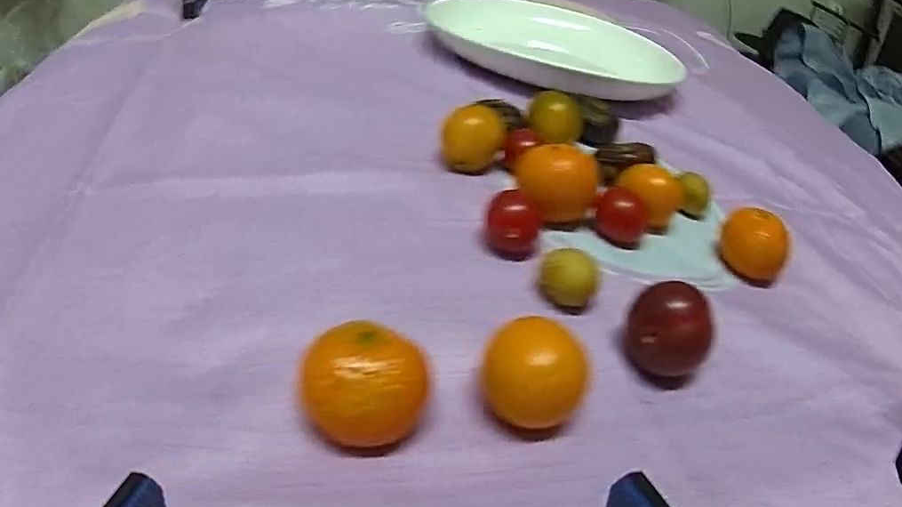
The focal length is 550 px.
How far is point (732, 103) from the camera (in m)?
0.440
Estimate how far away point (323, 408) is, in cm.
16.1
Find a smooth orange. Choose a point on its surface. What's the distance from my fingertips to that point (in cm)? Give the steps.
Where the fingertips would meet: pixel (383, 462), depth ≈ 13.1 cm
Smooth orange: pixel (534, 363), depth ≈ 16.5 cm
Forward = object depth − fingertip depth = 16.5 − 13.1 = 3.4 cm
Right of the fingertips ≈ 4.7 cm
Down from the fingertips ≈ -2.1 cm
Total distance = √(forward² + right² + down²) = √(3.4² + 4.7² + (-2.1)²) = 6.2 cm
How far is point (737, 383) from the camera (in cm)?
19.6
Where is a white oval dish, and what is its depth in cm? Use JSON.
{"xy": [549, 46], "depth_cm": 48.4}
